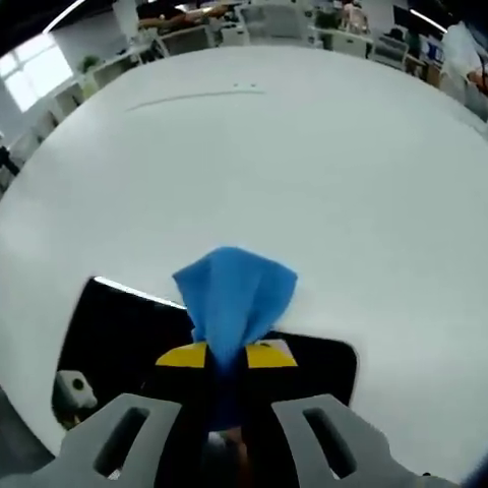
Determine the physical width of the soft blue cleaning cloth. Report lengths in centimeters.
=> 5.5 centimeters.
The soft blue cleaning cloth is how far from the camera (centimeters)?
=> 10.8 centimeters.
